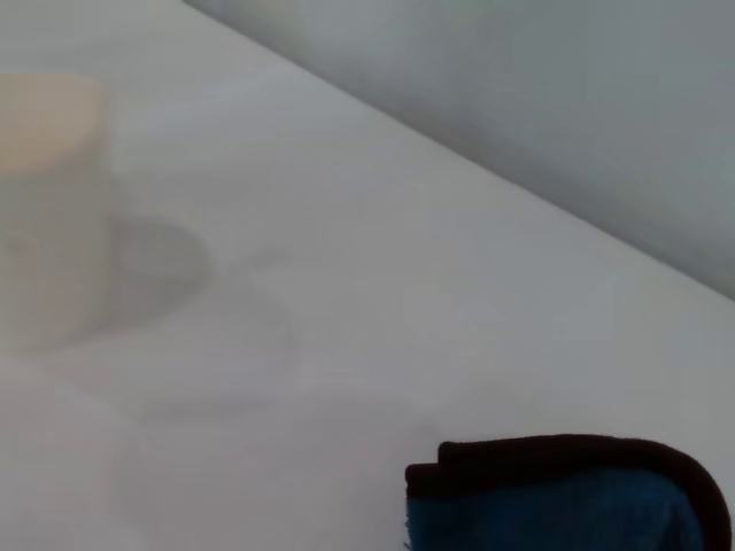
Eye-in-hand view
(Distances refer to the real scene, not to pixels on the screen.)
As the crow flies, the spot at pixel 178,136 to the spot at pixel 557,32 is 18.2 cm.
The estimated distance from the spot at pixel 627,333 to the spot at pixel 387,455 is 10.9 cm.
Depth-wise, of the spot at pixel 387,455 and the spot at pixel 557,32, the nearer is the spot at pixel 387,455.
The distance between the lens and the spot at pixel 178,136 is 33.1 cm.
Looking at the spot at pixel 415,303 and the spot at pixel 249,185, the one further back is the spot at pixel 249,185.
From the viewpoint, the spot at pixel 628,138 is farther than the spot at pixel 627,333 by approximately 6.2 cm.
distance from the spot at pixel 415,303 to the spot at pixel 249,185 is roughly 9.8 cm
